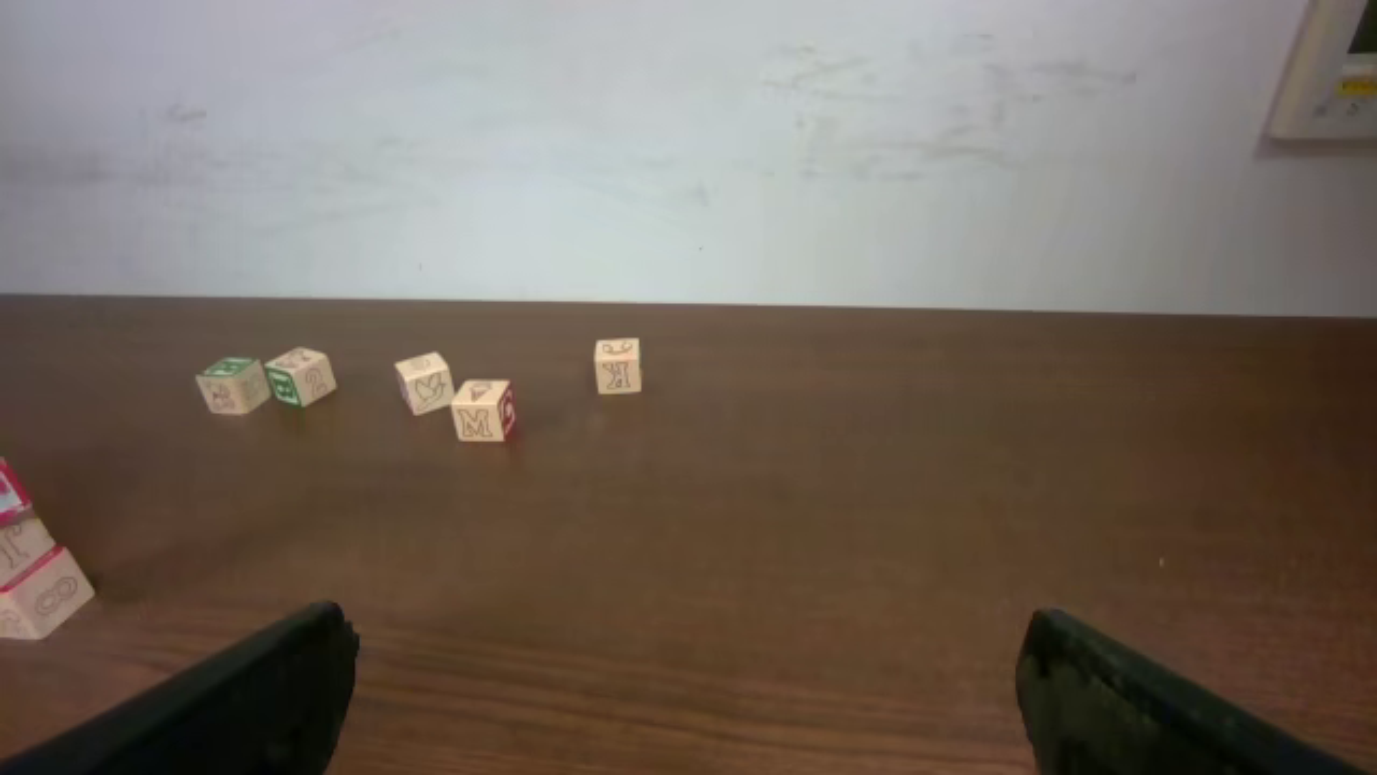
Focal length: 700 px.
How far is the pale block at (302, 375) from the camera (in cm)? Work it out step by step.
True span ≈ 4.4 cm
Edges: (272, 391), (328, 363)
Apparent span = √((328 - 272)² + (391 - 363)²) = 63 px
Depth = focal length · true span / apparent span = 700 · 4.4 / 63 = 48.9 cm
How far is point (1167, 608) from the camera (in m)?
0.311
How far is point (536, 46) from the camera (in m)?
0.545
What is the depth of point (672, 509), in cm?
38.5
